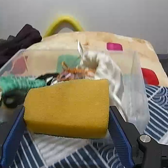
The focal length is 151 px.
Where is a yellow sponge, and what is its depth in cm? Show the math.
Position in the image: (67, 108)
Edges: (66, 137), (66, 81)
Size in pixels = 137 - 81 = 56 px
Real size ~ 4.3 cm
Depth = focal length * real size / size in pixels = 151 * 4.3 / 56 = 11.6 cm
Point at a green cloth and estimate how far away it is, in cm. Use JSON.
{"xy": [21, 82], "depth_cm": 23.0}
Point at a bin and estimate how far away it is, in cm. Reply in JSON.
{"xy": [11, 61], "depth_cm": 30.6}
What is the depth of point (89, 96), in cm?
10.8
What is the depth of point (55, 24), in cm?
154.8
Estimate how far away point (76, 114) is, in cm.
10.3
